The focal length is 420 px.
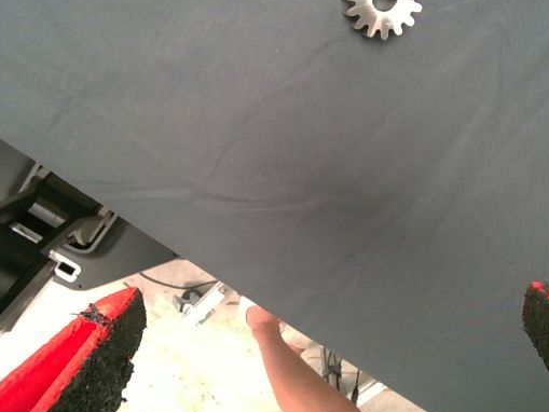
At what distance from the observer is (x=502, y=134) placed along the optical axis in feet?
1.02

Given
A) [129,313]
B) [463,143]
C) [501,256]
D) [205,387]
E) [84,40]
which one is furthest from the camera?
[205,387]

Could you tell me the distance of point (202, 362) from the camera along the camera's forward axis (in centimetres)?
149.9

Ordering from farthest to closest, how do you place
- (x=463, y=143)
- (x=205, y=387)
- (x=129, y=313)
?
(x=205, y=387) → (x=463, y=143) → (x=129, y=313)

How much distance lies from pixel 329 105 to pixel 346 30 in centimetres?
5.4

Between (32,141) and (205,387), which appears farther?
(205,387)

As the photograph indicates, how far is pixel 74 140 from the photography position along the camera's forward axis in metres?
0.32

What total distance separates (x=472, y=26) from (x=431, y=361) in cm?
32.0

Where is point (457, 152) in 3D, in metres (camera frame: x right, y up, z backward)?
(0.146, 0.043, -0.320)

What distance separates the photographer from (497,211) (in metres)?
0.34

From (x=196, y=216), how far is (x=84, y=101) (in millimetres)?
121

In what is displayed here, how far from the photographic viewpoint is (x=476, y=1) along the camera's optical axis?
0.887 feet

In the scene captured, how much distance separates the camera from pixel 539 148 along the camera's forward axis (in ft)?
1.03

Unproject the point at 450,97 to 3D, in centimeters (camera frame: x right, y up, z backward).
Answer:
(13.3, 8.2, -30.1)

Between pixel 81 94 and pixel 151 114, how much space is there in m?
0.05

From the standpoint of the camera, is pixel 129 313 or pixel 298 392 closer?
pixel 129 313

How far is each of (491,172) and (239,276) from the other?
23.3 cm

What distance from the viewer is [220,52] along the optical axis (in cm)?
29.2

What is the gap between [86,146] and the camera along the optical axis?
1.061 feet

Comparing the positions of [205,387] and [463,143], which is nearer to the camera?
[463,143]

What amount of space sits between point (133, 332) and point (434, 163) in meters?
0.29

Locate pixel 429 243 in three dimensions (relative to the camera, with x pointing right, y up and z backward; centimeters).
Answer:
(13.6, -3.3, -35.7)

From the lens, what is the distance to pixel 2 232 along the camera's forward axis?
1.876 ft
